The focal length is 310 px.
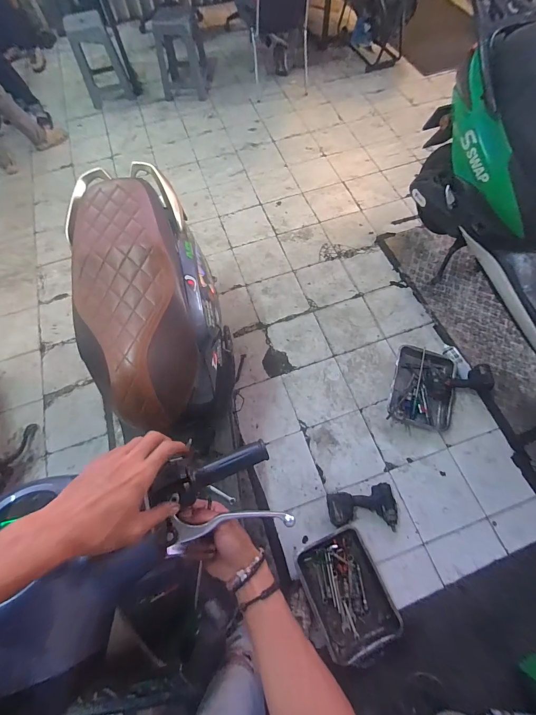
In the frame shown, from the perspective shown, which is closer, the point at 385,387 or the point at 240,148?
the point at 385,387

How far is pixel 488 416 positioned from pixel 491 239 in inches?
32.75

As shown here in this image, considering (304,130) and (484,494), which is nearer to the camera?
(484,494)

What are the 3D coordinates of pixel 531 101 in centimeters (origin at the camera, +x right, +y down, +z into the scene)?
(101.7, -98.8, 117.8)

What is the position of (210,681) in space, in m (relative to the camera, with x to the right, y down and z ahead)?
(-0.129, 0.730, 0.688)

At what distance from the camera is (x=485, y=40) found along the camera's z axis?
3.688ft

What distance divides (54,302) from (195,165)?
4.630 feet

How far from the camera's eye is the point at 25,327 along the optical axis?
177.2 cm

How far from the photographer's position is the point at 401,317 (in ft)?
5.627

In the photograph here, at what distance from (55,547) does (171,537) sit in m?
0.161

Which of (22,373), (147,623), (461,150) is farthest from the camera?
(22,373)

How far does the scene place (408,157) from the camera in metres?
2.223

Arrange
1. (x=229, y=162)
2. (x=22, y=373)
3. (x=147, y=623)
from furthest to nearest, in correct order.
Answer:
(x=229, y=162), (x=22, y=373), (x=147, y=623)

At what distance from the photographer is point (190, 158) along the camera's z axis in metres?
2.321

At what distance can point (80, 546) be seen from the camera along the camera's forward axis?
0.301 m

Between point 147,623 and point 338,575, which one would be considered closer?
point 147,623

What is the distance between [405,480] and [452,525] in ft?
0.828

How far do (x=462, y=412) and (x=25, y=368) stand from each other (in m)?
2.302

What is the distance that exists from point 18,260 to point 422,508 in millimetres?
2713

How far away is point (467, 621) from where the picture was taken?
3.908ft

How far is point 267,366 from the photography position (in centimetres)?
162.7

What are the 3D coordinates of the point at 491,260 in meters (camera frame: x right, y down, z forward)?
(1.000, -0.432, 1.362)

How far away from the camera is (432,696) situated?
1074 millimetres
